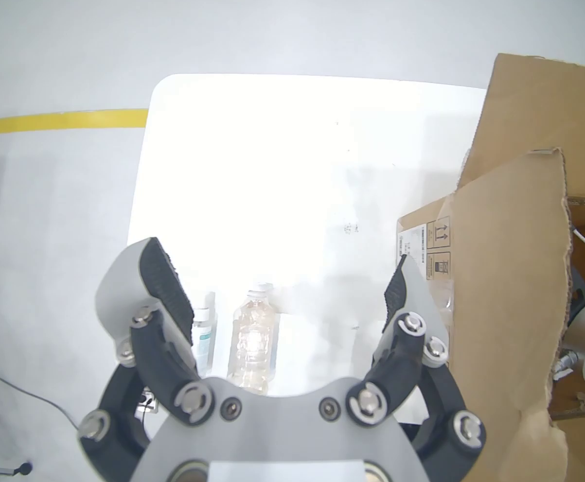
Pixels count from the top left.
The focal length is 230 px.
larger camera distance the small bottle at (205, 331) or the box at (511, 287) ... The small bottle
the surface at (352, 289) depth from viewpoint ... 39.5 cm
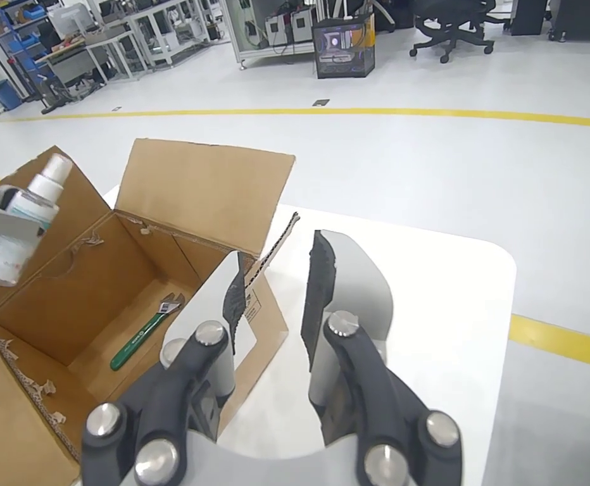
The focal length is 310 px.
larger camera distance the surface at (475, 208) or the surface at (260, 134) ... The surface at (260, 134)
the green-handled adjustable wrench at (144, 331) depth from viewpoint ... 47.5 cm
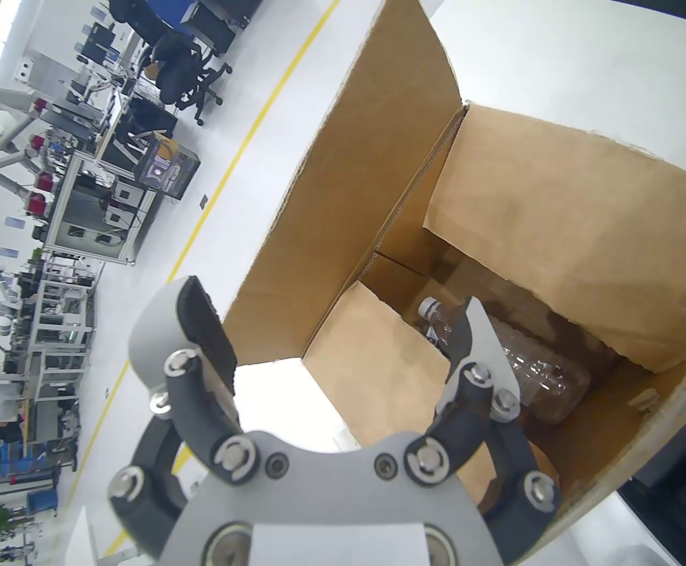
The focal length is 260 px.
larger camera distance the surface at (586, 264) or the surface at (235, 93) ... The surface at (235, 93)
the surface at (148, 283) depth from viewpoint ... 266.8 cm
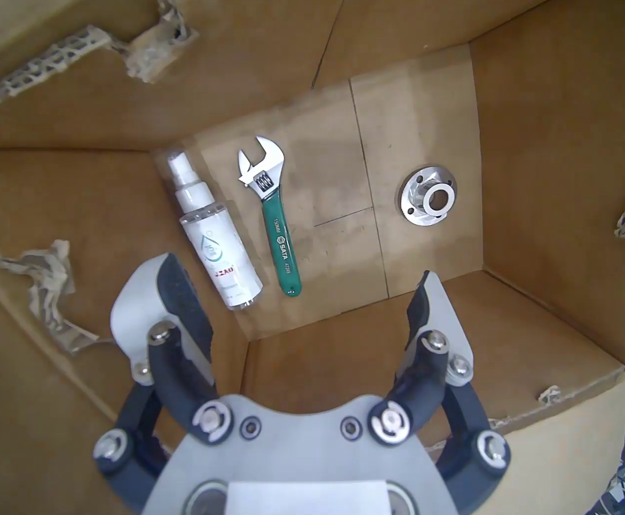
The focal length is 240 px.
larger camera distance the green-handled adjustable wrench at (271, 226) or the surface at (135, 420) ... The green-handled adjustable wrench at (271, 226)
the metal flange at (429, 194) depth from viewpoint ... 22.8 cm
